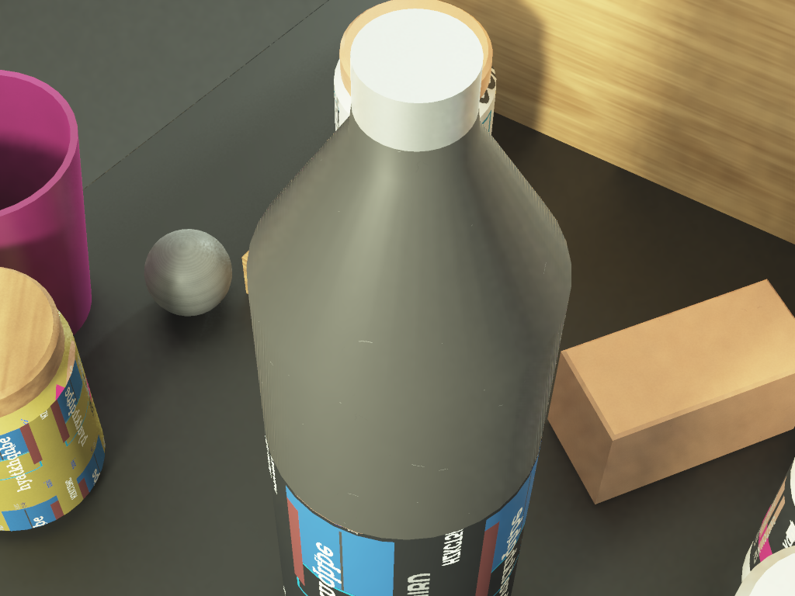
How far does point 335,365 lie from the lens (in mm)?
355

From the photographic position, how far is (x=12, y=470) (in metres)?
0.54

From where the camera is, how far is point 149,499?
1.958 feet

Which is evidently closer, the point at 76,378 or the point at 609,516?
the point at 76,378

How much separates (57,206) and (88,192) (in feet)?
0.43

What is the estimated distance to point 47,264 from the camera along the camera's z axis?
58.6cm

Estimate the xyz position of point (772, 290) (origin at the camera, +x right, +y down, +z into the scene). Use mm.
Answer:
(159, -3, 595)

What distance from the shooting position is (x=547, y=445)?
61.5cm

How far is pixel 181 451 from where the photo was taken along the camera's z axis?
0.61m

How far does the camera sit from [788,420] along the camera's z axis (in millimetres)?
610

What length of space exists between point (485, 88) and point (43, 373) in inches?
9.16

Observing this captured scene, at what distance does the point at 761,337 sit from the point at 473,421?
9.85 inches

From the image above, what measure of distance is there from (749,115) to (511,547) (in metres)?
0.27

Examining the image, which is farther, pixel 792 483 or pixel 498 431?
pixel 792 483

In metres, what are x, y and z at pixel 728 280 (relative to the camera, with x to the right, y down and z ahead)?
(0.158, -0.008, 0.669)

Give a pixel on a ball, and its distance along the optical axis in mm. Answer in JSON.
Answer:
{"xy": [188, 272], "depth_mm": 623}

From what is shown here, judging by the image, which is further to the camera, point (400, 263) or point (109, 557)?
point (109, 557)

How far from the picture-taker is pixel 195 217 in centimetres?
68.7
